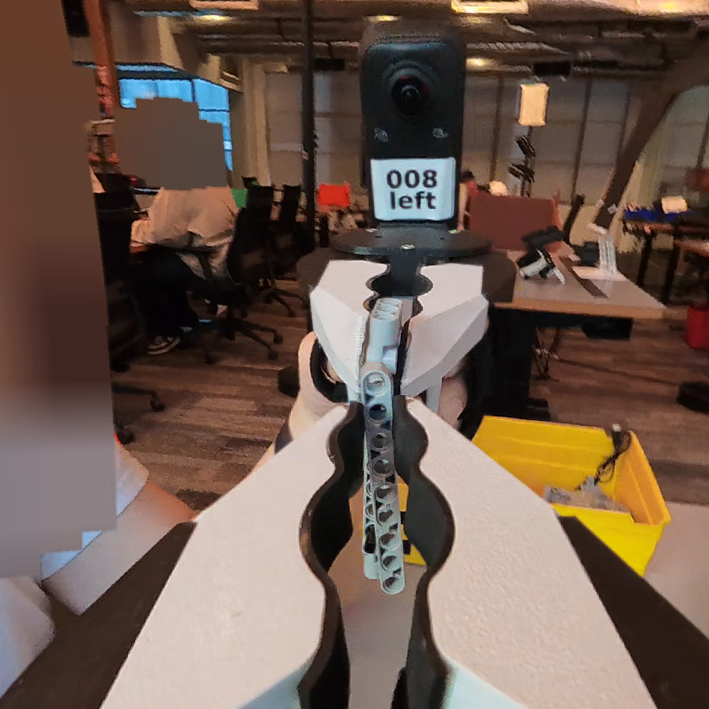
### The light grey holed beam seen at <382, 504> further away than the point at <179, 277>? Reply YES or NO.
NO

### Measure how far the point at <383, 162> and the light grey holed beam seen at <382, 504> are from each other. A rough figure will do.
0.18 m

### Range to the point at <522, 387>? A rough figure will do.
1.83 m

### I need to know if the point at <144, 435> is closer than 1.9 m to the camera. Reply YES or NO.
NO

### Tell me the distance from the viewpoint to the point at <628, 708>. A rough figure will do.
0.06 m

